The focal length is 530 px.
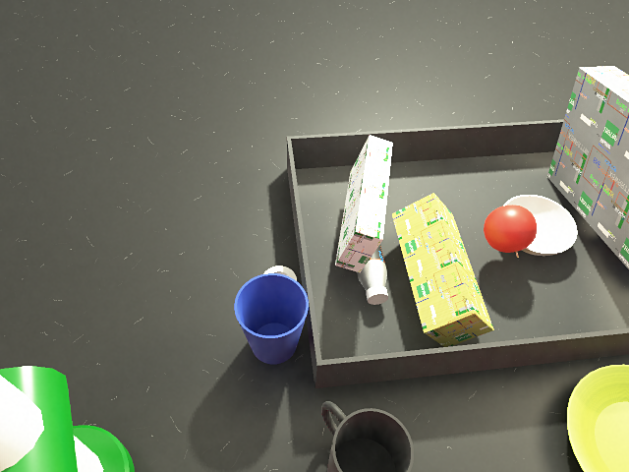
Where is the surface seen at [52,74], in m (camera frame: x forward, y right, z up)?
(1.066, -0.528, 0.326)

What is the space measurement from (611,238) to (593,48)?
2.038ft

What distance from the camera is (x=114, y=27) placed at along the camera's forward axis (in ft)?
3.843

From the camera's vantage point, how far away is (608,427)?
671mm

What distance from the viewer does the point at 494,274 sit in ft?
2.643

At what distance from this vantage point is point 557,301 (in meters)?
0.781

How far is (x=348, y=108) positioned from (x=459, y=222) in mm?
329

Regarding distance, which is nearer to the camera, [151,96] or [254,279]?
[254,279]

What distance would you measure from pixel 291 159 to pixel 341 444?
0.428 metres

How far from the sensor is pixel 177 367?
0.705 metres

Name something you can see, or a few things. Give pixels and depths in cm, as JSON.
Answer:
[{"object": "bowl", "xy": [548, 224], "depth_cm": 85.7}, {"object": "box", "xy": [440, 273], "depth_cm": 70.5}, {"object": "cup", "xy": [271, 316], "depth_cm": 73.2}]

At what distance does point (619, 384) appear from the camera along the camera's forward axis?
69.6 cm

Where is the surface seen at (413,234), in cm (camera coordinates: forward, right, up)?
(75.9, 14.2, 0.2)

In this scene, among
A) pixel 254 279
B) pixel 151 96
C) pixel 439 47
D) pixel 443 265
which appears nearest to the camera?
pixel 254 279

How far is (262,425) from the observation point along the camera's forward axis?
0.663m

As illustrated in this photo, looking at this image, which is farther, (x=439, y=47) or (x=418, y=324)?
(x=439, y=47)

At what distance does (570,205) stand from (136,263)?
28.20 inches

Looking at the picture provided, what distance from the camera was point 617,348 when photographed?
0.713 meters
